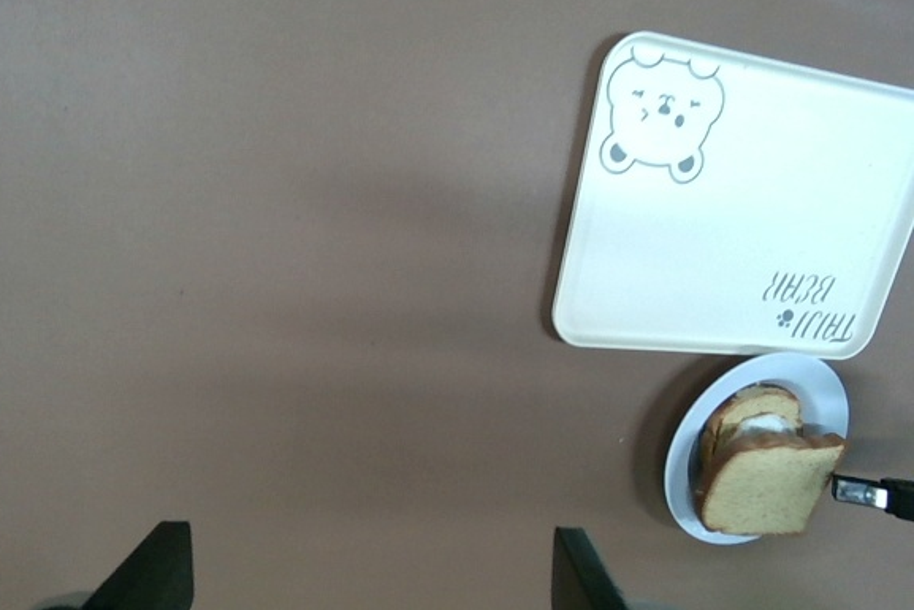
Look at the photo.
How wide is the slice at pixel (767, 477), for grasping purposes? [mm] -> 117 millimetres.
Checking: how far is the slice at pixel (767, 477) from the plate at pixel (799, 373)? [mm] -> 110 millimetres.
